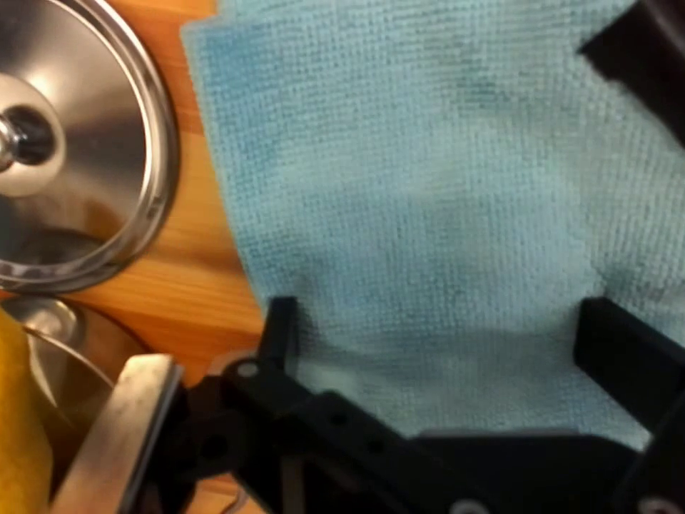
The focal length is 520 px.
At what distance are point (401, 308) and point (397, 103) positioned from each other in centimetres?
6.0

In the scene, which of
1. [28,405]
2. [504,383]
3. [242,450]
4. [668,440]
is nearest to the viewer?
[668,440]

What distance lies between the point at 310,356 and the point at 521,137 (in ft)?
0.30

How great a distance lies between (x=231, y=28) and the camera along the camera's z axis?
14.3 centimetres

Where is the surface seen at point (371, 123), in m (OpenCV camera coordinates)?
(0.008, -0.037, 0.146)

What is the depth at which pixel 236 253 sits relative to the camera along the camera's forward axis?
0.543 ft

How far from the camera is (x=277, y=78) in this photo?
0.15 metres

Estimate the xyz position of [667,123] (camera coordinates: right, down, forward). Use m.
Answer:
(0.084, -0.035, 0.134)

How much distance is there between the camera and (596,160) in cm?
14.2

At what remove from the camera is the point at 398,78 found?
14.2 centimetres

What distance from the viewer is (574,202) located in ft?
0.48

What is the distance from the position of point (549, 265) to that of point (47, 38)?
0.16m

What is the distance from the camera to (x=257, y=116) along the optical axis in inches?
5.90

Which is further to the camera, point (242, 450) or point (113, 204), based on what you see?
point (113, 204)

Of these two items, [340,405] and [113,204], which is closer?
[340,405]

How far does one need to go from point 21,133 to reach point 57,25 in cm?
3.4

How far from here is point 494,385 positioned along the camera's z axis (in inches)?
6.59

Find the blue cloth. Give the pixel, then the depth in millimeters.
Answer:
[430, 179], 148 millimeters
